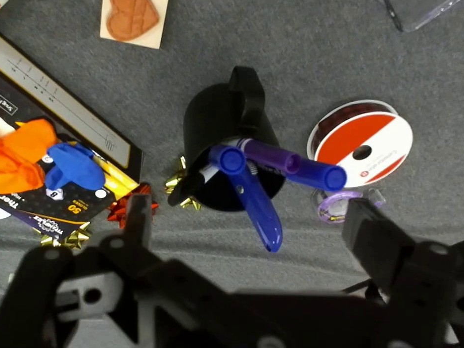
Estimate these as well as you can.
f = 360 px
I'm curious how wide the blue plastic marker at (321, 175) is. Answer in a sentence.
The breadth of the blue plastic marker at (321, 175) is about 15 millimeters.
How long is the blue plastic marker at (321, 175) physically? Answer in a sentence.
At its longest, the blue plastic marker at (321, 175) measures roughly 28 millimeters.
